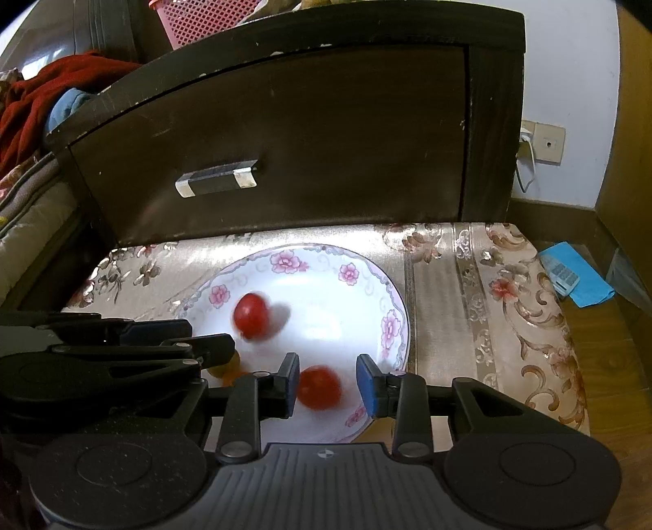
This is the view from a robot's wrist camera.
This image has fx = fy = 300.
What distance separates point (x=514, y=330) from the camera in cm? 18.7 centimetres
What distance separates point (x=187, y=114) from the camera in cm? 21.9 centimetres
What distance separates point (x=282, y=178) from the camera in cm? 25.9 centimetres
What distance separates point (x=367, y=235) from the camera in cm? 27.2 centimetres
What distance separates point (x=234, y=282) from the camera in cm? 24.9 centimetres
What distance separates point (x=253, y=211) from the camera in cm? 29.1 centimetres
